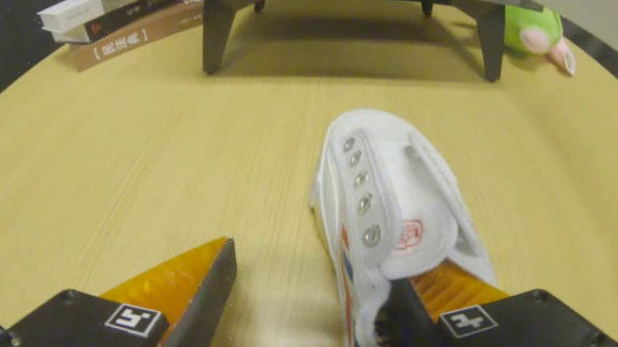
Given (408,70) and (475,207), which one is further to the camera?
(408,70)

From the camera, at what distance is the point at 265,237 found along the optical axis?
0.185 meters

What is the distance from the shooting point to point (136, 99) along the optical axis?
0.293 metres

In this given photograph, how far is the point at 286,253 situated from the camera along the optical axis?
17.7 centimetres

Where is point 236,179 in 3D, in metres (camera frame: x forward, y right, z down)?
(0.218, -0.052, 0.006)

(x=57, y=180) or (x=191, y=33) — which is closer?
(x=57, y=180)

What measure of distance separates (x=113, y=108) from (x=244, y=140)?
0.172m

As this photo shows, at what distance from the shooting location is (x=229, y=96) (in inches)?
11.61

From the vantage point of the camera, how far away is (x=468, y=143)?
0.240 m

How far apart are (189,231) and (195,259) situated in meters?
0.058

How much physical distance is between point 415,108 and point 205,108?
205 mm

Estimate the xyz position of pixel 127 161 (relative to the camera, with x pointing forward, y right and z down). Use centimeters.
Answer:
(22.7, -15.4, -0.5)

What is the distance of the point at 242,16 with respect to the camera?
0.474 m

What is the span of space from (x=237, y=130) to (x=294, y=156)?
0.201 ft

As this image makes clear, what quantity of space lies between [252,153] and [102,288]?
0.540 feet

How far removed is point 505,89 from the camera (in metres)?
0.302

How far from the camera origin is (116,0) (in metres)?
0.325

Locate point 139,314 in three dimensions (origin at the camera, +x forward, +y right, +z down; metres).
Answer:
(0.075, -0.052, 0.055)

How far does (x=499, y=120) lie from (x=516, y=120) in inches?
0.98

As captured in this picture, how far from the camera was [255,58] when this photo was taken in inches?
13.76

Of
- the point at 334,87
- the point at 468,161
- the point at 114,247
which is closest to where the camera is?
the point at 114,247

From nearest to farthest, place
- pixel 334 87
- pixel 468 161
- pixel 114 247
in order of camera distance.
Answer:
pixel 114 247, pixel 468 161, pixel 334 87

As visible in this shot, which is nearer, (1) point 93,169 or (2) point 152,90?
(1) point 93,169
